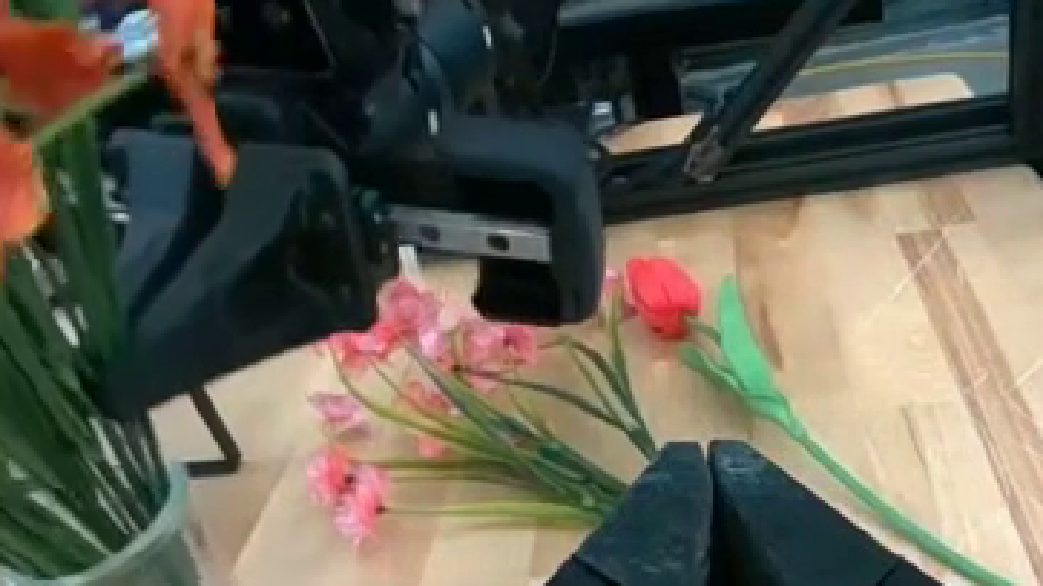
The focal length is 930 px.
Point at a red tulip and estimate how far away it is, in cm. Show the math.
Location: (662, 288)
Edges: (663, 259), (663, 337)
Size in pixels = 337 - 259 = 78 px
Physical size ~ 4.3 cm
Distance from the camera = focal length * physical size / size in pixels = 930 * 4.3 / 78 = 51.3 cm
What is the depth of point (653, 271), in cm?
49.9
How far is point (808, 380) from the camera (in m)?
0.446
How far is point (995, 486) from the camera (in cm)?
36.7
